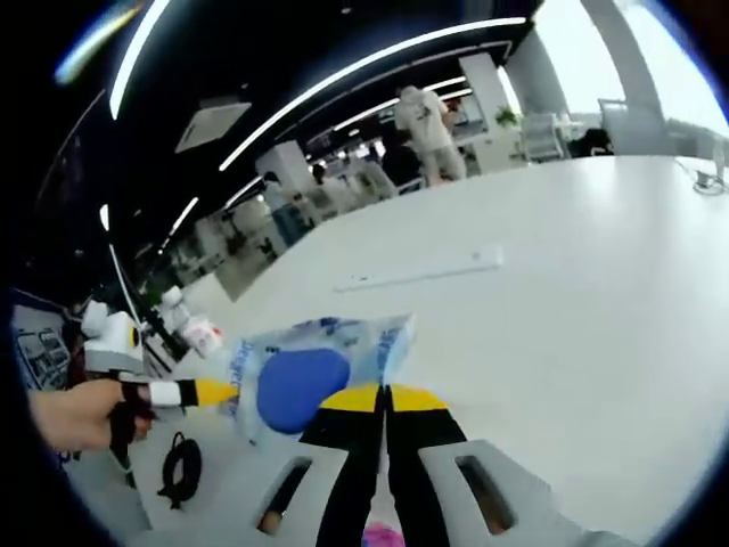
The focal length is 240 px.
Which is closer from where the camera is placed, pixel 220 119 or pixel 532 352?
pixel 532 352

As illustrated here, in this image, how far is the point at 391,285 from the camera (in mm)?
385

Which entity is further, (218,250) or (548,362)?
(218,250)

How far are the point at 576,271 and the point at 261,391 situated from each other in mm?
372

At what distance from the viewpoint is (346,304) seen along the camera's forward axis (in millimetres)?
389

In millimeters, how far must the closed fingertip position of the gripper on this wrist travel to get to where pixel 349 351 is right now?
51

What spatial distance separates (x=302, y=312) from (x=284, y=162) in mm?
5703

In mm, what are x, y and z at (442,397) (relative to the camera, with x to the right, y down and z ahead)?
(56, 105, 191)

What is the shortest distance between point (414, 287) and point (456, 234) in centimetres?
16.5

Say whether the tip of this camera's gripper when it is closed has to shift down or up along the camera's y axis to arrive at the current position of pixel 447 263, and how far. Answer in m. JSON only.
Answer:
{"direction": "up", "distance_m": 0.078}

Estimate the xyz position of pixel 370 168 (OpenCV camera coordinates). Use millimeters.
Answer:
(-86, -1104, 2246)

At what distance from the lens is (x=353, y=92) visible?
4.160m

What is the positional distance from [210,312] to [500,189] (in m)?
2.137

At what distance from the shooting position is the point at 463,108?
4.321 meters

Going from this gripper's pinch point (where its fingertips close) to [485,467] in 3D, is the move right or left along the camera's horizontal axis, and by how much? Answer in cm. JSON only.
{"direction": "right", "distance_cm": 1.8}

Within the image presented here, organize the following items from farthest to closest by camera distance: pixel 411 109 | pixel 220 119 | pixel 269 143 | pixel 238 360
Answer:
pixel 269 143
pixel 220 119
pixel 411 109
pixel 238 360

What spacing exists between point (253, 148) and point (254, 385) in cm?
649.7

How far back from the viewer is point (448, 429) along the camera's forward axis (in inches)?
2.82

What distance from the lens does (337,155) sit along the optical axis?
10.562 feet

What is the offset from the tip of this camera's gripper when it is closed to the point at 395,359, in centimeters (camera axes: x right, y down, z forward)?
(-0.1, -0.7, 1.2)

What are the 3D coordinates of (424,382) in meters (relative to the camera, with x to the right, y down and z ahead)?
(0.043, 0.099, 0.212)

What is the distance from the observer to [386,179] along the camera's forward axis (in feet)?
7.089

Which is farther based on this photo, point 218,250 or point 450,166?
point 218,250

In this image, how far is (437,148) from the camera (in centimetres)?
216.4

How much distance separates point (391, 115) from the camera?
8.874ft

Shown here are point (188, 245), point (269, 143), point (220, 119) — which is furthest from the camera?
point (269, 143)

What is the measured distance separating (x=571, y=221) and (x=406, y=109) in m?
2.338
